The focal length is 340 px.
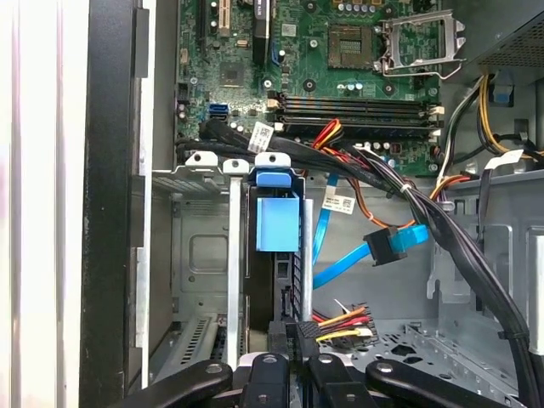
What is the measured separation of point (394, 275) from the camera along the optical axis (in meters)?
0.328

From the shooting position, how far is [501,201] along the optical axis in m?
0.237

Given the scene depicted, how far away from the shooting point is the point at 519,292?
219 mm

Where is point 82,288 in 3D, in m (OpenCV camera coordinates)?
(-0.079, 0.034, 0.141)

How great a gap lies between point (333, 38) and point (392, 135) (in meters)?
0.105

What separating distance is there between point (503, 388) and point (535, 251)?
0.098 meters

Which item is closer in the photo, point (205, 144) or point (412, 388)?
point (412, 388)

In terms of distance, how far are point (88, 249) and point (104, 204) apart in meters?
0.020

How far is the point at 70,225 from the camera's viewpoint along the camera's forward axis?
31.2 centimetres

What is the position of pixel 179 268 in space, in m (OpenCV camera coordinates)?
(-0.083, 0.056, 0.310)

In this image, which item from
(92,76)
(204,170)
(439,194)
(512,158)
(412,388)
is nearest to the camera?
(412,388)

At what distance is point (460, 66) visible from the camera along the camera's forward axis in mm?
294

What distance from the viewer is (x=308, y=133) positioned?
30.2cm

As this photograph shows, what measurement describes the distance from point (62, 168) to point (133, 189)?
21.4cm

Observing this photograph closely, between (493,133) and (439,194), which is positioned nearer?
(439,194)

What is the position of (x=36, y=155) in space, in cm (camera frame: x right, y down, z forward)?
(-21.6, -4.9, 31.0)

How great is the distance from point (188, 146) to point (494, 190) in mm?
230

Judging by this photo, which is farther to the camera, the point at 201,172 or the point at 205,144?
the point at 205,144

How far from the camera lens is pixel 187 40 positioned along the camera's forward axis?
11.91 inches

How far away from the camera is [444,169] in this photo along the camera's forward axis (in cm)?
30.5

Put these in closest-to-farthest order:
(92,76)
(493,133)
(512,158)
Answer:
(92,76)
(512,158)
(493,133)

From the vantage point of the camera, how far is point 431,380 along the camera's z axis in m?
0.101

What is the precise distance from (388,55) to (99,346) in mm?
316
